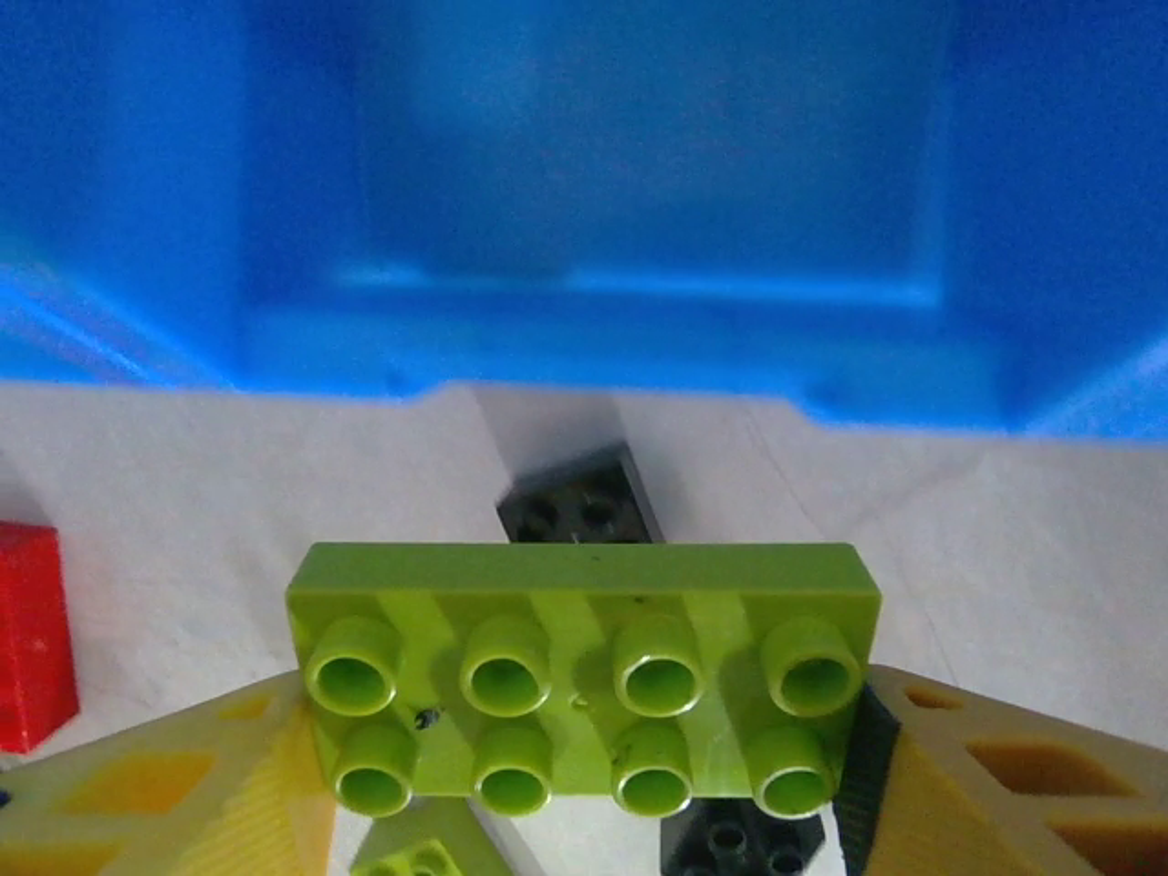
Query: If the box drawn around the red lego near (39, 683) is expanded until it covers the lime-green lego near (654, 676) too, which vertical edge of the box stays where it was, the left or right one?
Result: left
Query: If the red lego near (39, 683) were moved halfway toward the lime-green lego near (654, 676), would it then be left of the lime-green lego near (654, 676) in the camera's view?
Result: yes
